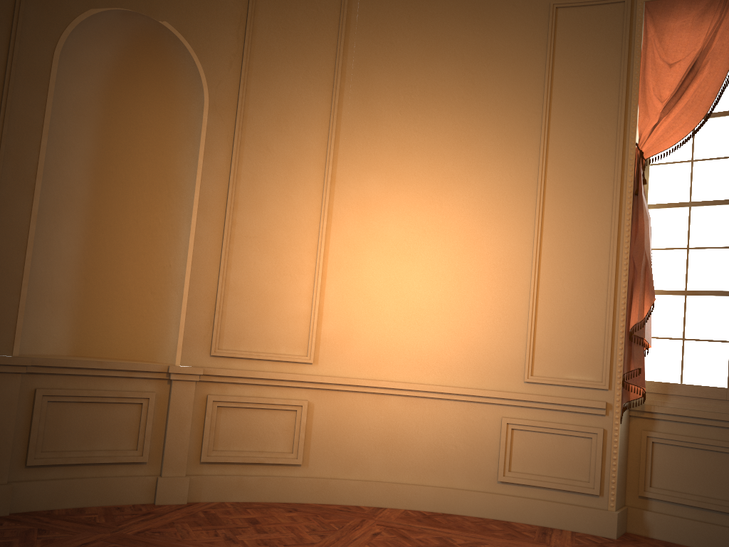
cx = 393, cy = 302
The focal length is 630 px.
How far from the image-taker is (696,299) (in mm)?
4303

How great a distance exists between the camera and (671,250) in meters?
4.43

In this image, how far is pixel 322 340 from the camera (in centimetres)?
452

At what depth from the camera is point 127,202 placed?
4.44m

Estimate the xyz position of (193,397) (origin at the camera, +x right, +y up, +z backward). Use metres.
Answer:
(-1.32, -0.62, -4.17)

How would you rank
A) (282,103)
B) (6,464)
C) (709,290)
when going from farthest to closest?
(282,103) > (709,290) > (6,464)

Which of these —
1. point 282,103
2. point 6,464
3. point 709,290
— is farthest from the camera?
point 282,103

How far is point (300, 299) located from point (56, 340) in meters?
1.61

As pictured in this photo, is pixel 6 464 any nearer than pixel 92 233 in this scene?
Yes

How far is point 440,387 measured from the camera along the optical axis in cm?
452

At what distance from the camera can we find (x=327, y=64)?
15.3 feet

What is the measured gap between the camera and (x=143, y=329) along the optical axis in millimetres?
4394

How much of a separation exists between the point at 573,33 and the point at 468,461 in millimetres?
3217

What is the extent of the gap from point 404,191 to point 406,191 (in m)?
0.02

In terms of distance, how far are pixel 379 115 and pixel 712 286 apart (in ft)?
8.63

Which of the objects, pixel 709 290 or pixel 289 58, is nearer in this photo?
pixel 709 290

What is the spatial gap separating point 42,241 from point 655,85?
4202 millimetres

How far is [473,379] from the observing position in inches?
179

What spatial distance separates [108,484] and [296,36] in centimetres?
331

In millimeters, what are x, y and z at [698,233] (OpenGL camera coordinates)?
(2095, 473, -4346)

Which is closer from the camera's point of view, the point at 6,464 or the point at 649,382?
the point at 6,464

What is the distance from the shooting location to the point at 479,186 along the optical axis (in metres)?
4.67

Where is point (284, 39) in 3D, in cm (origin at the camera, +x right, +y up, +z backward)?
(-79, 190, -456)
